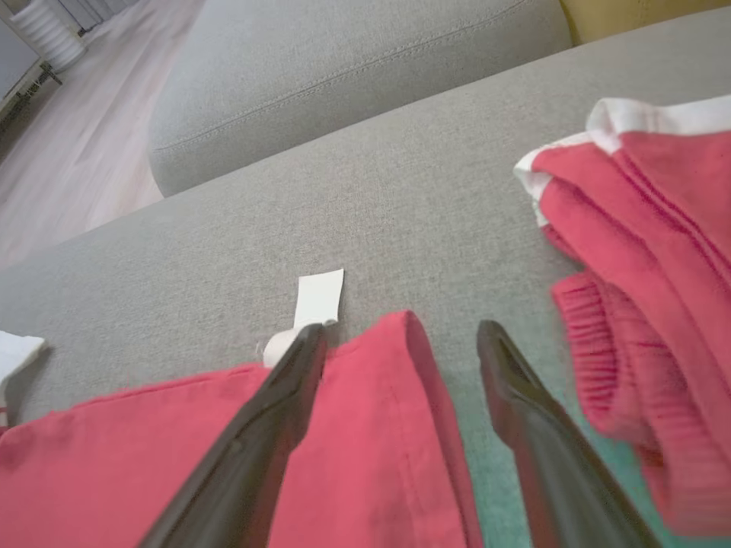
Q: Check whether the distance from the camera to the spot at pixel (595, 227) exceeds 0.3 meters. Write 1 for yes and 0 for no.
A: 0
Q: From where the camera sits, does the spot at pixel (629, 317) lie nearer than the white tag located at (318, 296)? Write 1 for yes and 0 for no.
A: 1
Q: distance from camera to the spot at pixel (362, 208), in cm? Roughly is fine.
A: 22 centimeters
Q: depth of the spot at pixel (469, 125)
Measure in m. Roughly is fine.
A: 0.24 meters
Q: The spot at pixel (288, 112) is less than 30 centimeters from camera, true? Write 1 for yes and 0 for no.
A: 0
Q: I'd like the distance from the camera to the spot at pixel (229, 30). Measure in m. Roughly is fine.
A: 0.57 meters
